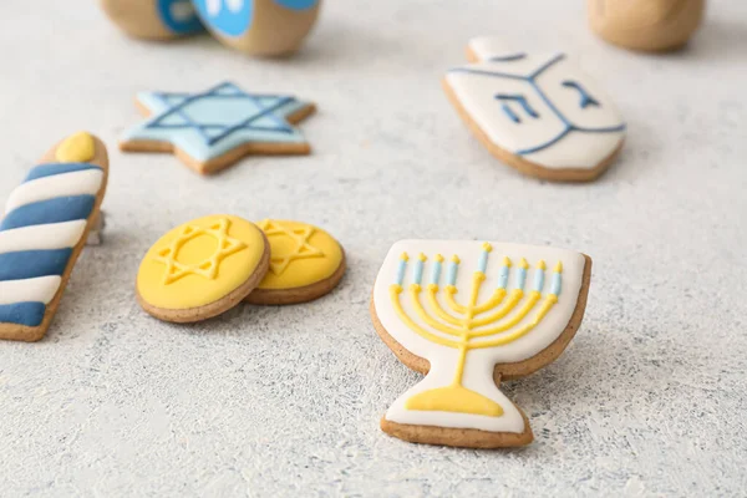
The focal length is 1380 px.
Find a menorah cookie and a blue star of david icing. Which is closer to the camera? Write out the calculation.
Menorah cookie: at (473, 333), depth ≈ 47.2 cm
Blue star of david icing: at (217, 120), depth ≈ 63.1 cm
Comparison: 47.2 < 63.1
Answer: menorah cookie
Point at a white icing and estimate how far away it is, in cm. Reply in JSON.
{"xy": [478, 355], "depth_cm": 46.7}
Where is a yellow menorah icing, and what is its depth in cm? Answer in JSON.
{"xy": [471, 323], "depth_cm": 47.4}
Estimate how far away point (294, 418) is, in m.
0.474
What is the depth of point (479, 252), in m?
0.495
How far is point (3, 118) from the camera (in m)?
0.653
